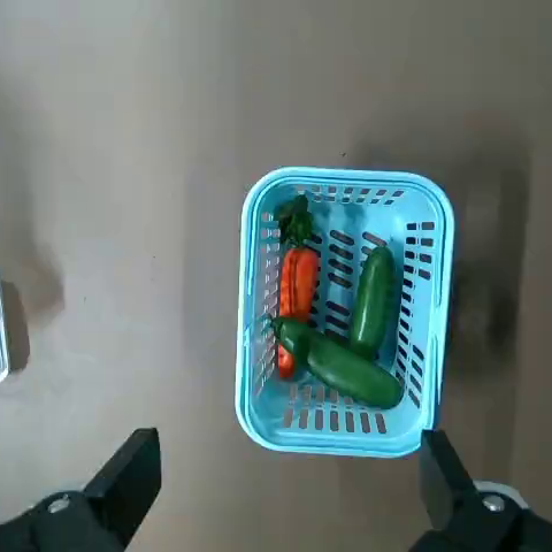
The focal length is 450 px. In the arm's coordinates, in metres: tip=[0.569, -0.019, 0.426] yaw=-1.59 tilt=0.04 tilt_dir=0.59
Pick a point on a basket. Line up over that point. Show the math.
Basket: at (252, 390)
Where the gripper would land: (320, 294)
Gap right in the image ≈ -0.066 m
Gap up in the image ≈ -0.080 m
Image right, in the arm's axes = (cos(yaw), sin(yaw)) = (cos(-1.59), sin(-1.59)) = (-0.019, -1.000)
Image up, in the arm's axes = (-sin(yaw), cos(yaw)) = (1.000, -0.019)
Move = gap right × image right + gap up × image up = -0.066 × (-0.019, -1.000) + (-0.080) × (1.000, -0.019) = (-0.079, 0.068) m
New position = tip + move = (0.569, -0.019) + (-0.079, 0.068) = (0.490, 0.049) m
Length of the move = √((-0.079)² + 0.068²) = 0.104 m
Lined up to begin with (within 0.02 m)? 0.104 ≥ 0.02, so no
